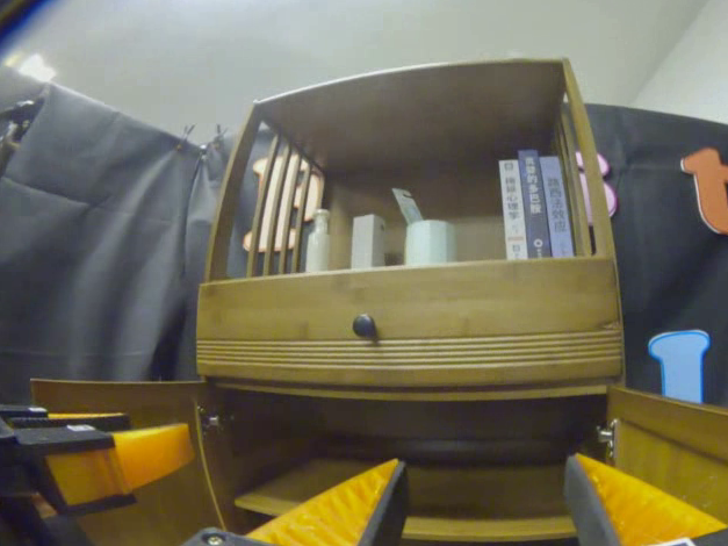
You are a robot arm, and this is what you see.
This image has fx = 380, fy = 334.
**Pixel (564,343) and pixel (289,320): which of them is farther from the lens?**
pixel (289,320)

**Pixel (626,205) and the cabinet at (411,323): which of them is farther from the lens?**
pixel (626,205)

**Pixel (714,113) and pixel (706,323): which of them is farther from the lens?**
pixel (714,113)

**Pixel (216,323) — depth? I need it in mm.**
127

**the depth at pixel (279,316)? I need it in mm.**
116

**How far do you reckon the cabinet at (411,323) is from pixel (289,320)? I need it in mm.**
40

